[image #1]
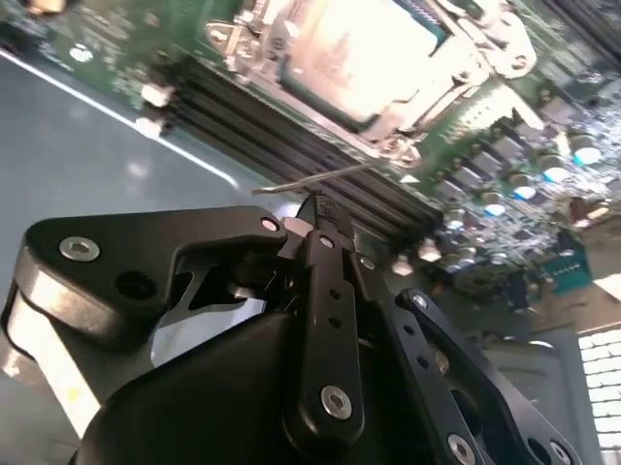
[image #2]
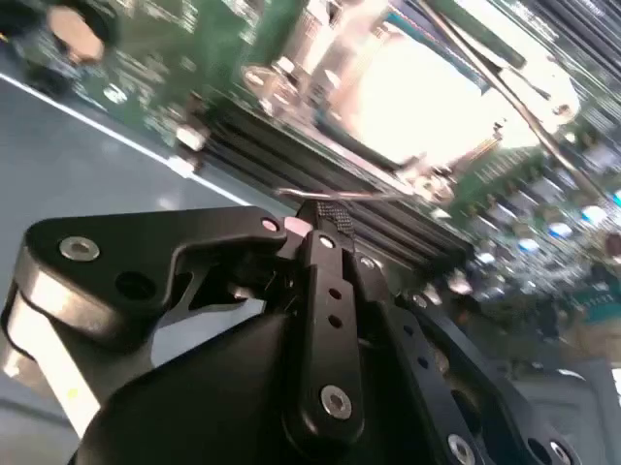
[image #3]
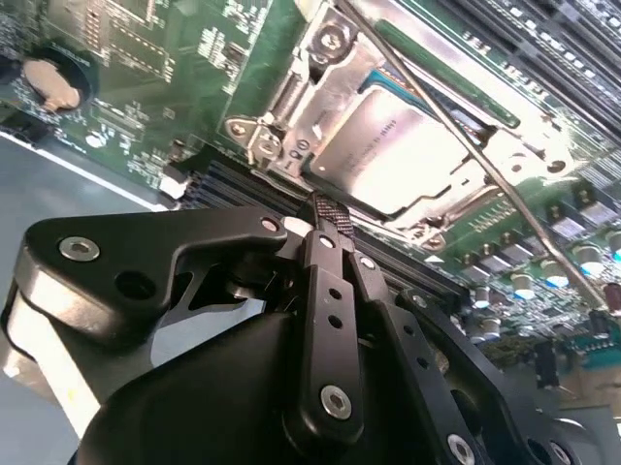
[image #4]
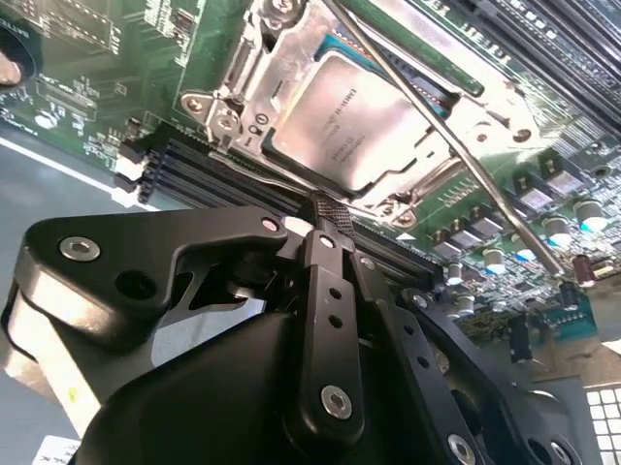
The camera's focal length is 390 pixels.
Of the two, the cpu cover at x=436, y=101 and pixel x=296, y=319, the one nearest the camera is pixel x=296, y=319.
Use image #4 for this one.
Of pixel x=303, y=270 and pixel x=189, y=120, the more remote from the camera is pixel x=189, y=120.
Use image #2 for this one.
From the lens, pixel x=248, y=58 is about 5.6 inches away.
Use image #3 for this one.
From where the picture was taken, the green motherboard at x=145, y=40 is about 4.8 inches away.
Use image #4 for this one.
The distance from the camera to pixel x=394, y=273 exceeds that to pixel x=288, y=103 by 2.8 inches.
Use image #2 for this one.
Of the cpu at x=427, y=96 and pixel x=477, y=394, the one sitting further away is the cpu at x=427, y=96.
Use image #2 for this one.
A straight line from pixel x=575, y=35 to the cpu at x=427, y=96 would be 1.7 inches long.
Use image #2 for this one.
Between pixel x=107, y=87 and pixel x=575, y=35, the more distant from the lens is pixel x=107, y=87.
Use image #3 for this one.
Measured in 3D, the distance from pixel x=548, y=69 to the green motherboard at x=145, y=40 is 4.7 inches.
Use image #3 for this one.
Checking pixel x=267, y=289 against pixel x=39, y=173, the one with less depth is pixel x=267, y=289.
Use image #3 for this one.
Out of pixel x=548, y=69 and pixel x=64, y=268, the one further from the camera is pixel x=548, y=69.
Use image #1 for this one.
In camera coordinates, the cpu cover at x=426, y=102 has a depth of 5.7 inches.
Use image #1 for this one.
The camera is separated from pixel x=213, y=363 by 2.6 inches.
